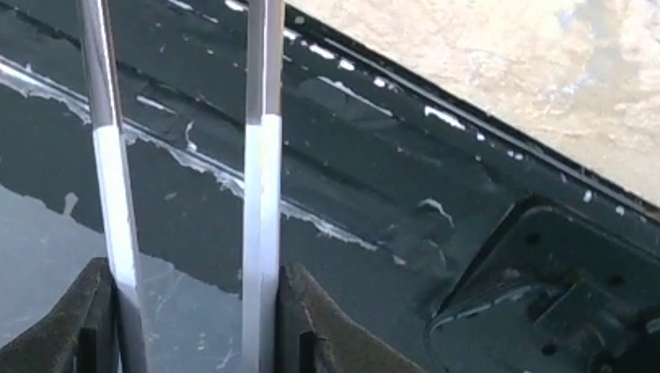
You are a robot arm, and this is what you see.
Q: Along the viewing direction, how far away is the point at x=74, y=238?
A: 11.3 in
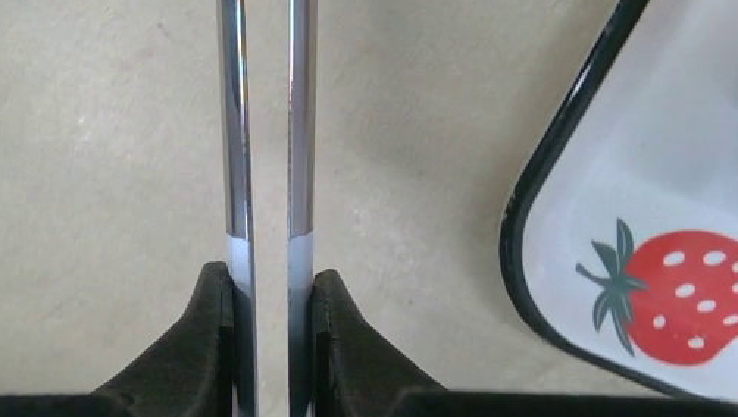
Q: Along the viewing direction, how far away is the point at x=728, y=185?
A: 8.3 in
